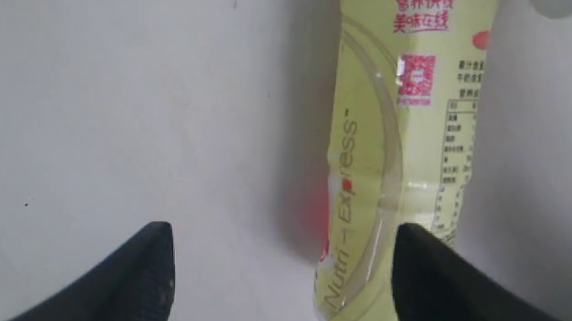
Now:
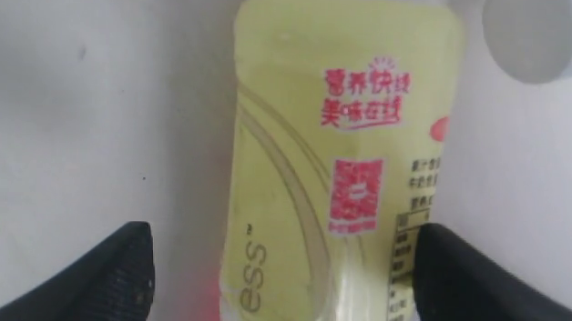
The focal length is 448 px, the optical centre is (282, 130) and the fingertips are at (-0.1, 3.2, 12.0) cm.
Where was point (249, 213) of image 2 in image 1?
[346, 100]
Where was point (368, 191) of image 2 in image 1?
[424, 77]
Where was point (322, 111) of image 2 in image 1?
[394, 22]
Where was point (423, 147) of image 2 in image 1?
[467, 51]
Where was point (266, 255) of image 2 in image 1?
[356, 127]
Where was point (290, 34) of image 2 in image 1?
out of view
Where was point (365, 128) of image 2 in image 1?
[422, 32]
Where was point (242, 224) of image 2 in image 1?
[342, 109]
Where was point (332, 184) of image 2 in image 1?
[399, 71]
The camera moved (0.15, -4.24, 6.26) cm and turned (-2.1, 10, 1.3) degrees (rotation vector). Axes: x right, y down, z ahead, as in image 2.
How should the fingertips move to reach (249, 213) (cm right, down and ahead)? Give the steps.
Match in image 1: (346, 100)
Lens distortion: small
Without the rotation = (346, 100) rotated by (2.1, -10, -1.3) degrees = (267, 83)
Shift in y = 83 − 213 = -130 px
Pixels from centre = 83 − 130 = -47 px
Depth = (focal length × move down − pixels from centre × move ahead) / shift = (448 × (-4.24) − (-47) × 6.26) / (-130) = (-1899.52 − (-294.22)) / (-130) = -1605.3 / (-130) = 12.3 cm
Right of the camera = (x − centre x) × depth / focal length = (249 − 282) × 12.3 / 448 = -0.9 cm
Down from the camera = (y − centre y) × depth / focal length = (213 − 130) × 12.3 / 448 = 2.3 cm
Offset = (right, down, depth) − fingertips = (-0.9, 2.3, 12.3) − (-0.1, 3.2, 12.0) = (-0.8, -0.9, 0.3) cm
Between the fingers? maybe
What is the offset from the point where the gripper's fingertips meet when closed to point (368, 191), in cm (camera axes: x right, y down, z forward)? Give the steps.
Match in image 1: (424, 77)
Lens distortion: small
Without the rotation = (424, 77) rotated by (2.1, -10, -1.3) degrees = (341, 60)
Shift in y = 60 − 191 = -131 px
Pixels from centre = 60 − 130 = -70 px
Depth = (focal length × move down − pixels from centre × move ahead) / shift = (448 × (-4.24) − (-70) × 6.26) / (-131) = (-1899.52 − (-438.2)) / (-131) = -1461.32 / (-131) = 11.2 cm
Right of the camera = (x − centre x) × depth / focal length = (368 − 282) × 11.2 / 448 = 2.1 cm
Down from the camera = (y − centre y) × depth / focal length = (191 − 130) × 11.2 / 448 = 1.5 cm
Offset = (right, down, depth) − fingertips = (2.1, 1.5, 11.2) − (-0.1, 3.2, 12.0) = (2.2, -1.7, -0.8) cm
Between the fingers? no
